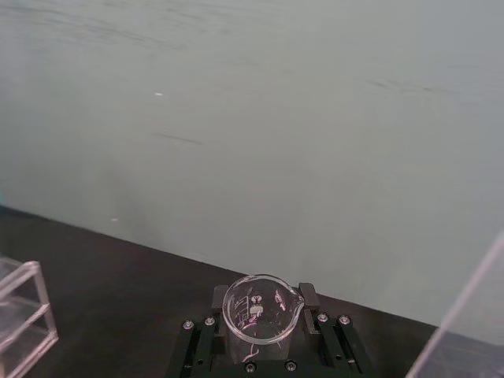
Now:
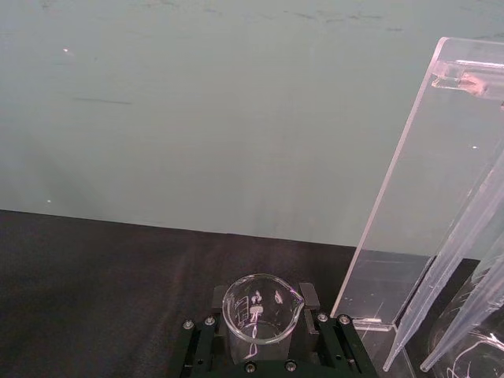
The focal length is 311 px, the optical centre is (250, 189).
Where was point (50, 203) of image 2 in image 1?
[115, 222]
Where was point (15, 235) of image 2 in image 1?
[108, 261]
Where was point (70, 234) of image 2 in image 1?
[153, 267]
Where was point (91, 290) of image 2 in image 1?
[170, 326]
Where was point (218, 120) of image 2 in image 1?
[281, 169]
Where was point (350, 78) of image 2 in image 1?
[418, 145]
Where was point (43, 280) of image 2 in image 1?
[130, 308]
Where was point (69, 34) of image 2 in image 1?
[163, 81]
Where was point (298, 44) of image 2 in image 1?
[370, 109]
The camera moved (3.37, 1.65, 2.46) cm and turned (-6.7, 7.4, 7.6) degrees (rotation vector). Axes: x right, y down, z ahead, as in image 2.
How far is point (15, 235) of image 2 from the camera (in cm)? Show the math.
In image 1: (108, 261)
Lens distortion: small
Corrected for the turn = (108, 261) rotated by (6.7, -7.4, -7.6) degrees = (70, 249)
Shift in x = 70 − 15 = 55 px
Pixels from centre = 70 − 250 = -180 px
Depth = (focal length × move right − pixels from centre × move ahead) / shift = (311 × 3.37 − (-180) × 2.46) / 55 = (1048.07 − (-442.8)) / 55 = 1490.87 / 55 = 27.1 cm
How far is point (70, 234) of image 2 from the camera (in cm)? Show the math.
In image 1: (153, 267)
Lens distortion: small
Corrected for the turn = (153, 267) rotated by (6.7, -7.4, -7.6) degrees = (119, 247)
Shift in x = 119 − 70 = 49 px
Pixels from centre = 119 − 250 = -131 px
Depth = (focal length × move right − pixels from centre × move ahead) / shift = (311 × 3.37 − (-131) × 2.46) / 49 = (1048.07 − (-322.26)) / 49 = 1370.33 / 49 = 28.0 cm
